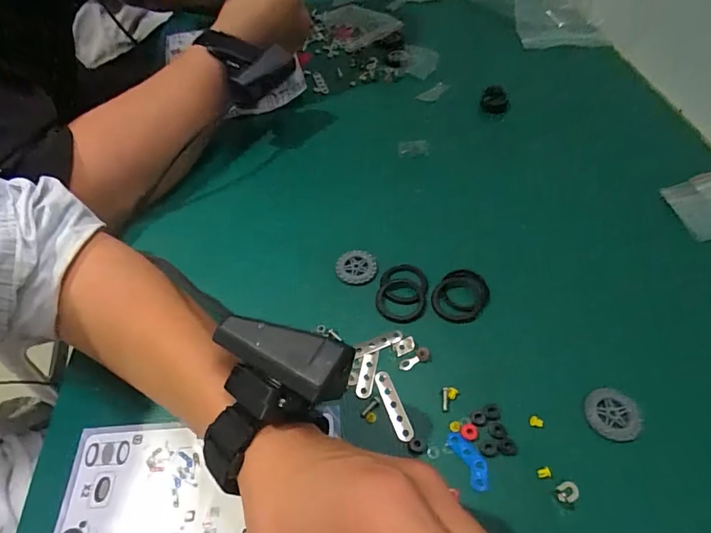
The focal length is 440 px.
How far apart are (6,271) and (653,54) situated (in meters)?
0.754

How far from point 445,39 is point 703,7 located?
1.040 feet

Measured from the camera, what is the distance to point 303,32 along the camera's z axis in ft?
1.530

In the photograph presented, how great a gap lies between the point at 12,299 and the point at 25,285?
0.012 meters

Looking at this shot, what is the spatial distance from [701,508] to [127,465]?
366mm

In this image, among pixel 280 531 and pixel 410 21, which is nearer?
pixel 280 531

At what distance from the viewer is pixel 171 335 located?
25.9 cm

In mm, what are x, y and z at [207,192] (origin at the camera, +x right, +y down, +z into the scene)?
(-146, -72, 433)

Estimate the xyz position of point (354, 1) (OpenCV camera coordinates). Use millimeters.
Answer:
(-1, -396, 655)

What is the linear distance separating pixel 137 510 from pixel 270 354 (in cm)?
14.2

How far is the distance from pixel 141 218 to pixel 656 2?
656 mm

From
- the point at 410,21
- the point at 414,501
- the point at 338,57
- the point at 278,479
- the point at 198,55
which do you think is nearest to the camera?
the point at 414,501

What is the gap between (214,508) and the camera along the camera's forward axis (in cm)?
26.2

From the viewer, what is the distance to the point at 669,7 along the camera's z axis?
54.7 cm

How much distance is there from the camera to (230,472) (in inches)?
8.43

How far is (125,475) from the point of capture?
276mm

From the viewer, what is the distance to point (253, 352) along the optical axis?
0.222 meters

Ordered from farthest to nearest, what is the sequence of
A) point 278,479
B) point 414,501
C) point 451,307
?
point 451,307 → point 278,479 → point 414,501

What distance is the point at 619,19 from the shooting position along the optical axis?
1.988 feet

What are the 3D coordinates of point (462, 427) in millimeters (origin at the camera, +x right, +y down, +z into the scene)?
(69, 103, 283)

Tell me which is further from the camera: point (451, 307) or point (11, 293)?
point (451, 307)

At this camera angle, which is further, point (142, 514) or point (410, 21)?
point (410, 21)

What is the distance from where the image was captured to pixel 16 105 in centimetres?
35.1
